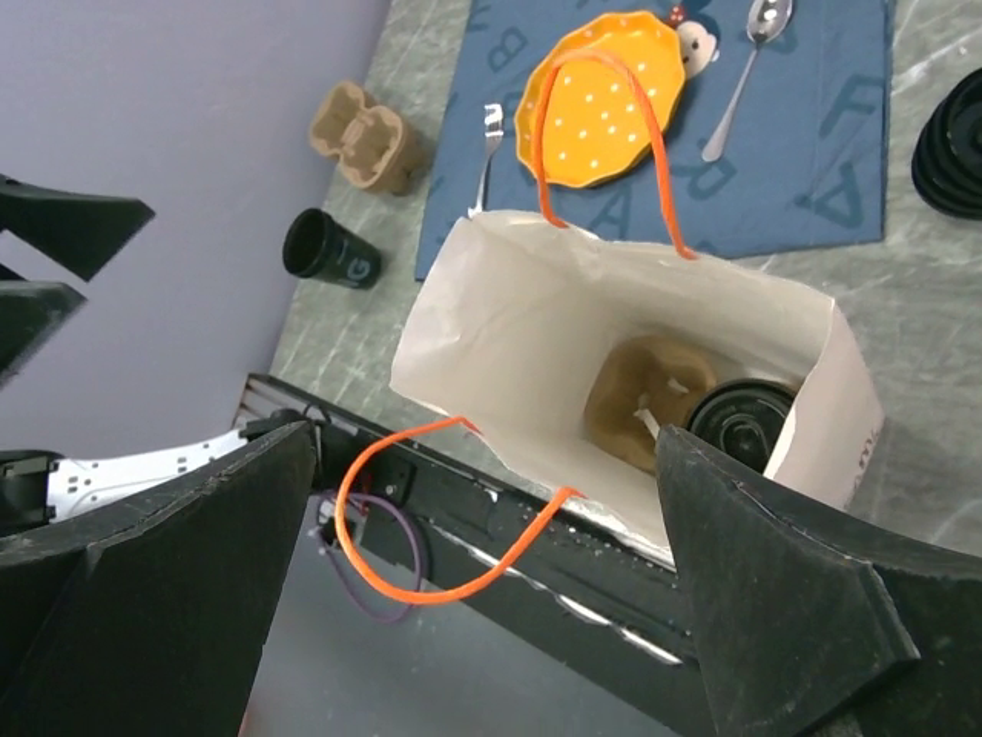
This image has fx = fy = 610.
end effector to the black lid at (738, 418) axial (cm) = 13.9
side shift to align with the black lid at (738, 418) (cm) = right 15.4
